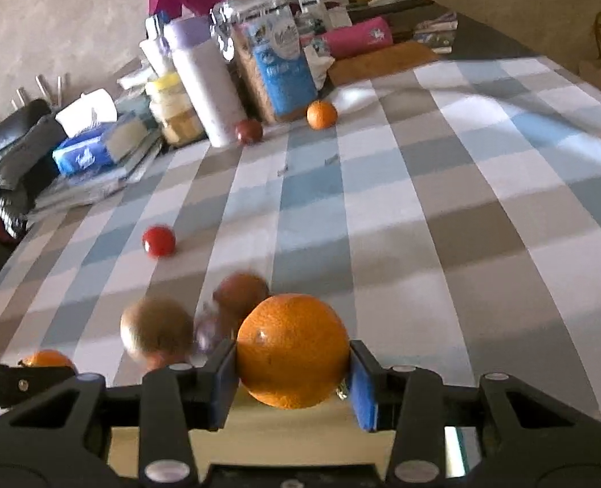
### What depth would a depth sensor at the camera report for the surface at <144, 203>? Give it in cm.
54 centimeters

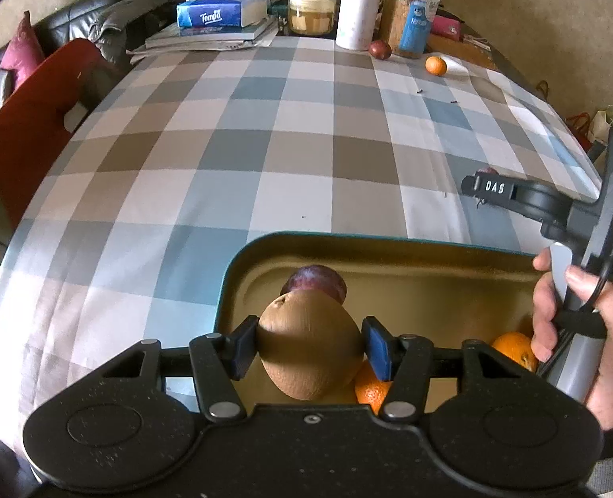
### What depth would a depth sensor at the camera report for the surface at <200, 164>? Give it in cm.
27 centimeters

